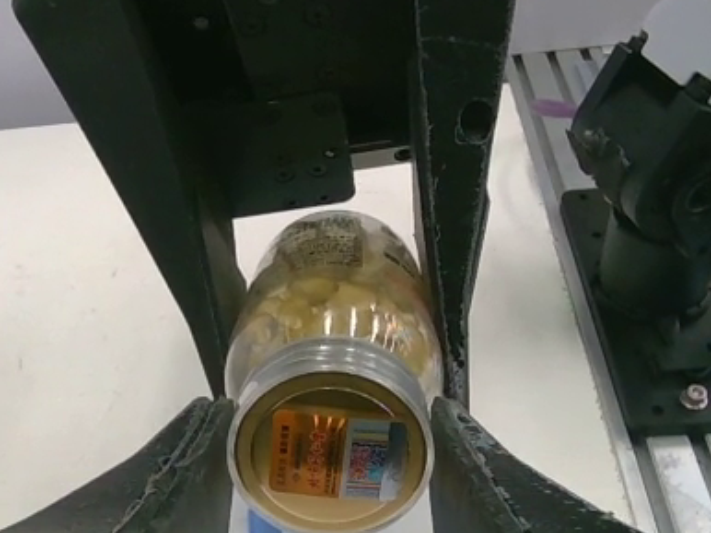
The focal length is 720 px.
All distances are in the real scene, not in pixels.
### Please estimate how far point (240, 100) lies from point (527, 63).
Roughly 526 mm.

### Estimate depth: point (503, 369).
Roughly 411 mm.

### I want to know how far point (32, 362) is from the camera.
Roughly 445 mm.

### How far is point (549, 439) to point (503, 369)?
Roughly 51 mm.

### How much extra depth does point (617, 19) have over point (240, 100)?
Roughly 469 mm.

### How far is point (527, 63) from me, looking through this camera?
Roughly 660 mm.

